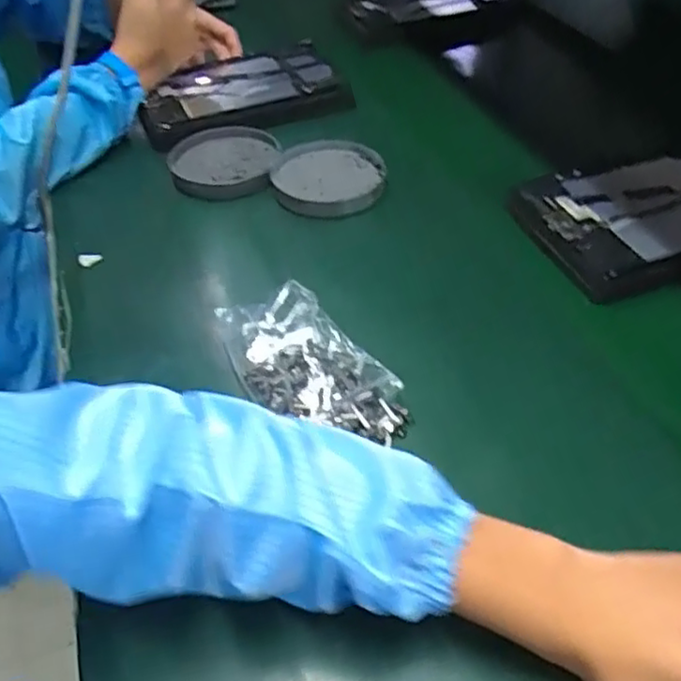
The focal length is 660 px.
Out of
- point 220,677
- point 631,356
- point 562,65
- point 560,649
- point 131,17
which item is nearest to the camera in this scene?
point 560,649

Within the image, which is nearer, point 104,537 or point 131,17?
point 104,537

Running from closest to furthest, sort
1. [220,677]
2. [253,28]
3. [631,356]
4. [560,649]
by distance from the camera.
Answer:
[560,649] < [220,677] < [631,356] < [253,28]

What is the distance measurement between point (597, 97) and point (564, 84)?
0.227 feet

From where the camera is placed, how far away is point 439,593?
0.32 metres

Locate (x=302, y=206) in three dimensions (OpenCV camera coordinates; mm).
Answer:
(-37, -131, 648)

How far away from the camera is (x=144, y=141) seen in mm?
787

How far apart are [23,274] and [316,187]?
390 mm

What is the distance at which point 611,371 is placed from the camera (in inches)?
22.20

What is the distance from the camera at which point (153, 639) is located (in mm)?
357

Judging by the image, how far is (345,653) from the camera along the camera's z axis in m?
0.35

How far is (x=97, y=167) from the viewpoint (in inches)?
28.82

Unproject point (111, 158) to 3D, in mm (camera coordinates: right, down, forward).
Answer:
(-256, -202, 739)

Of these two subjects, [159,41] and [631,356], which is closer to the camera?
[631,356]

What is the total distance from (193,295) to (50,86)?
0.30m

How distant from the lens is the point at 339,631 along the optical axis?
0.35 metres

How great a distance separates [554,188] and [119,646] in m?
0.53

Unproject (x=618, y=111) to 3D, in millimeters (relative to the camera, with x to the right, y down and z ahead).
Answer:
(566, -467, 1350)

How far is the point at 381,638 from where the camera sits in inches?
13.79

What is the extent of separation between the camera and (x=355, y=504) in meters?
0.33

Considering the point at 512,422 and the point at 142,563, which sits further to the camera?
the point at 512,422

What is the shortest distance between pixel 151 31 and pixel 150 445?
67.3 cm

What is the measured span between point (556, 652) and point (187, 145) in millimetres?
618
